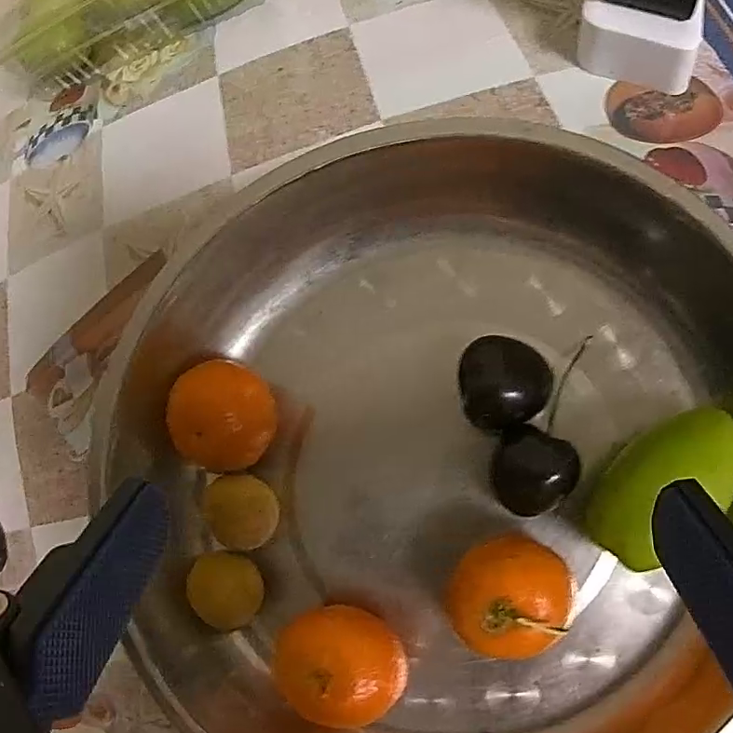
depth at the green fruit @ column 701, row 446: 14.2 centimeters.
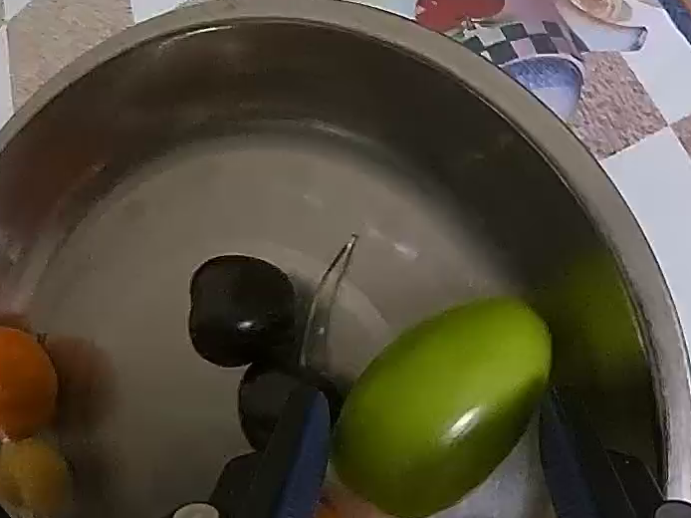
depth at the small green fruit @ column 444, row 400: 11.1 centimeters.
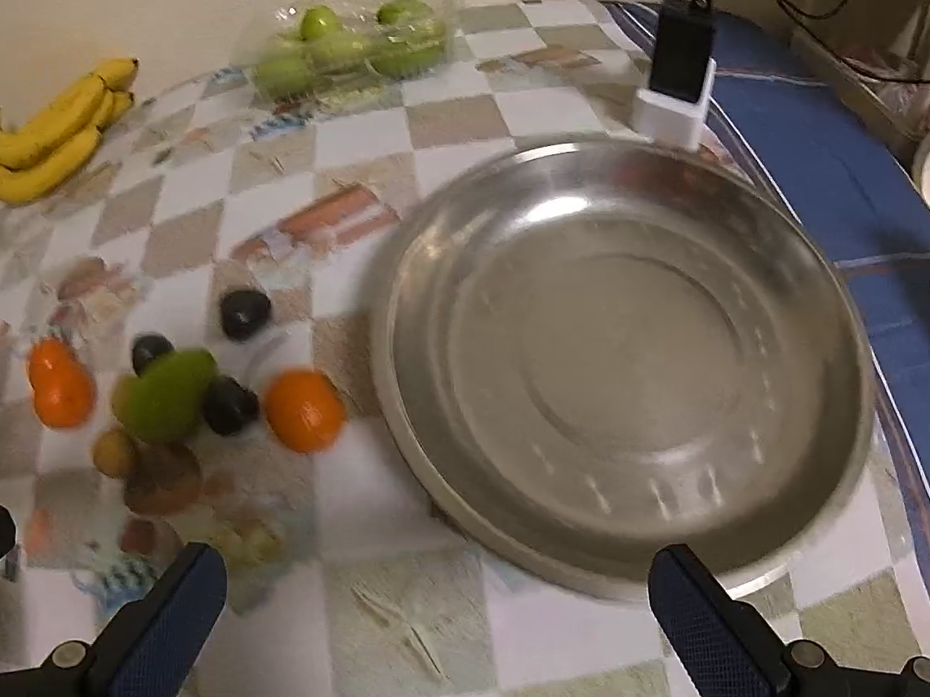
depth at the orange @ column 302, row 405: 20.1 centimeters.
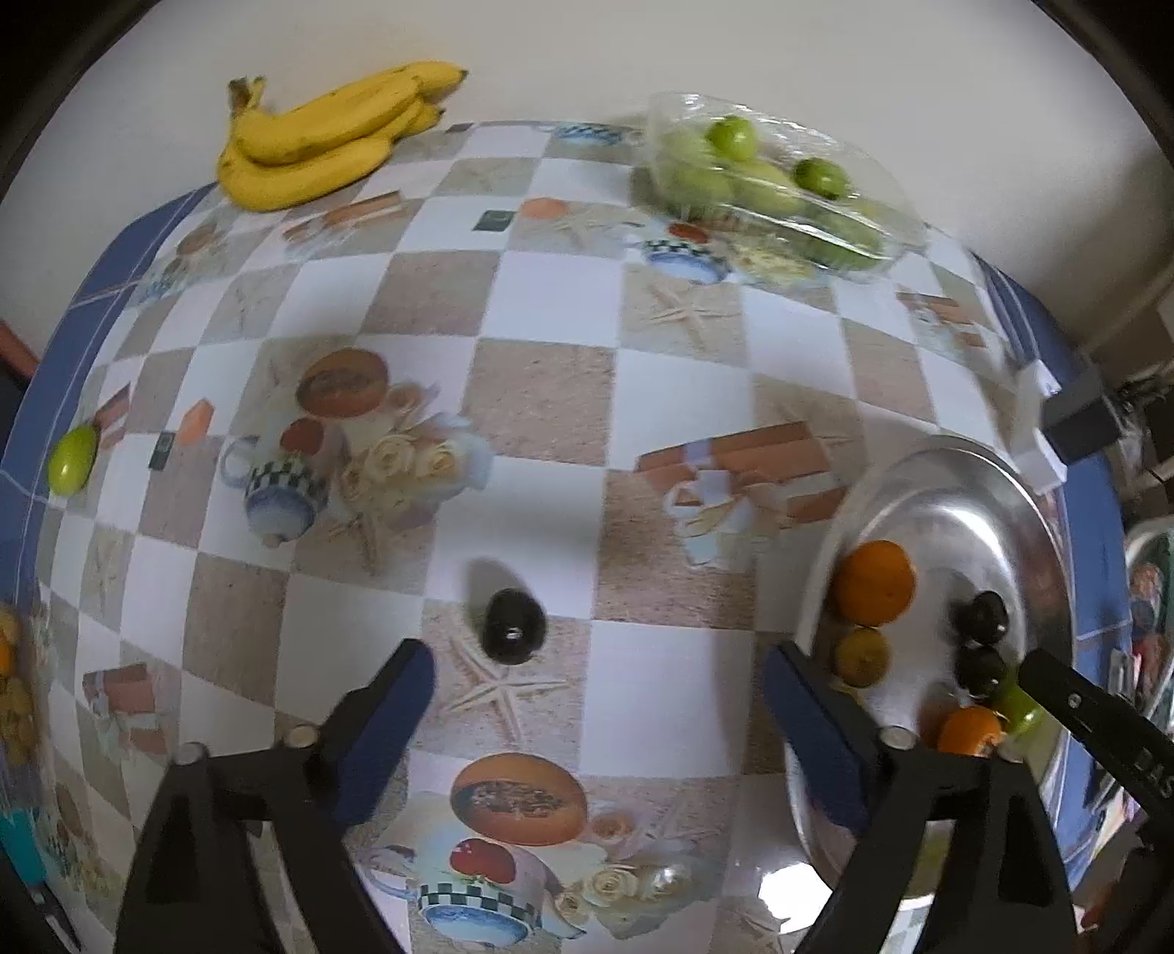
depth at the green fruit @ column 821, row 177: 23.1 centimeters.
